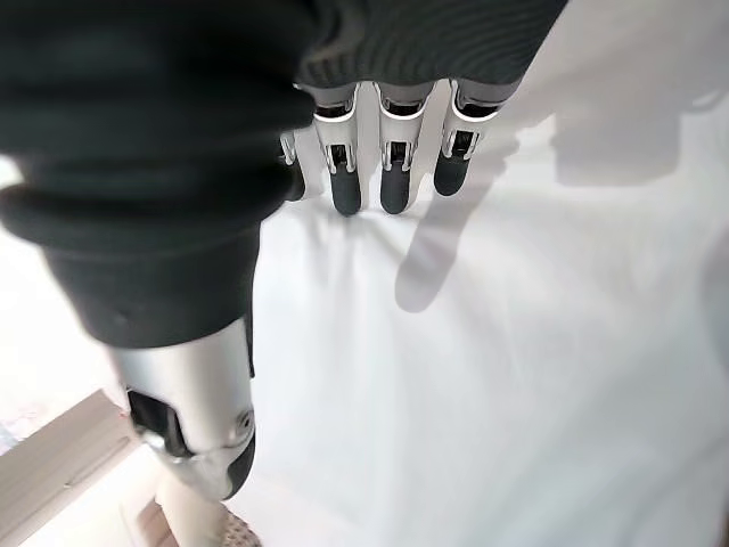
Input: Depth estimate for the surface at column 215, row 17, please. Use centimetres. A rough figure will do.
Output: 4 centimetres
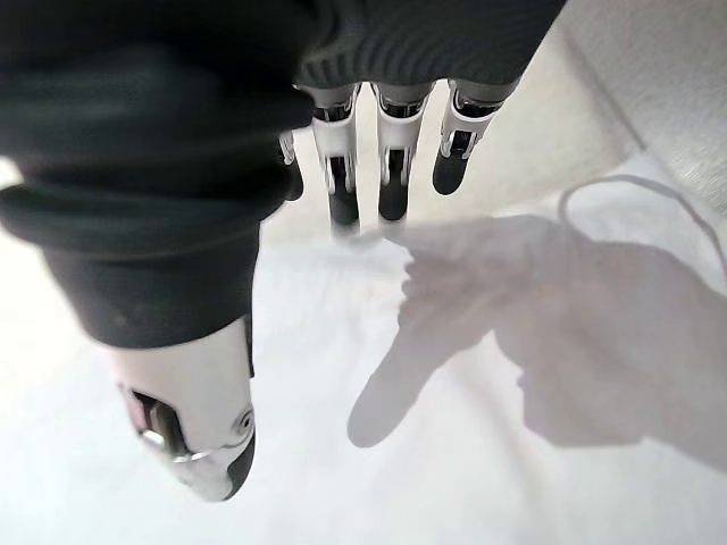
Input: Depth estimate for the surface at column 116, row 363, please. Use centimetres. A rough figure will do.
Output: 6 centimetres
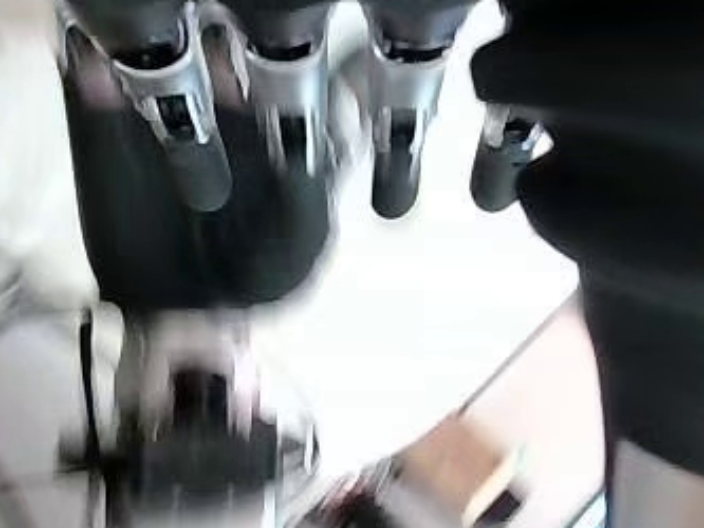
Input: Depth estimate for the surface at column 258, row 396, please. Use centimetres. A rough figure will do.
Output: 24 centimetres
